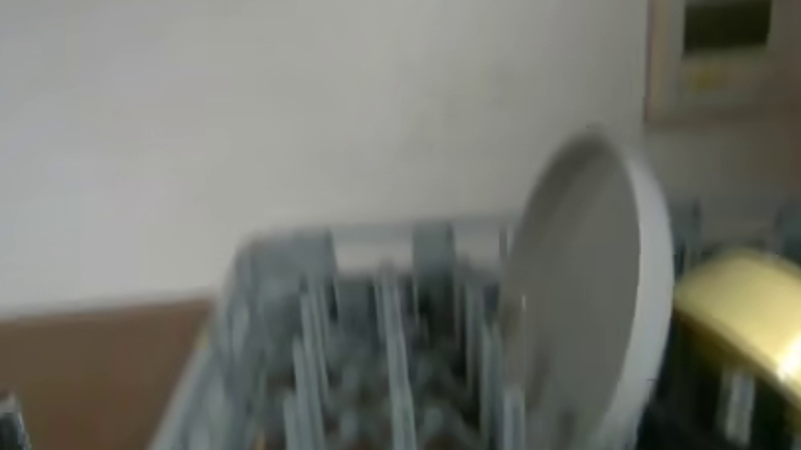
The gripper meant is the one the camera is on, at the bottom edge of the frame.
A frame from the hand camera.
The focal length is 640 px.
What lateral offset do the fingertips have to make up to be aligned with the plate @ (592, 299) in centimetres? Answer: Right by 14.0 centimeters.
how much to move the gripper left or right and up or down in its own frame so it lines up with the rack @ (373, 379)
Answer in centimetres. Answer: Right by 3.1 centimeters, down by 24.1 centimeters.
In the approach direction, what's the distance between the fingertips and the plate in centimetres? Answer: 21.7 centimeters.
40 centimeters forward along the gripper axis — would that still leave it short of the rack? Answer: No.
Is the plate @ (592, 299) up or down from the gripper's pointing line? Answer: Down.
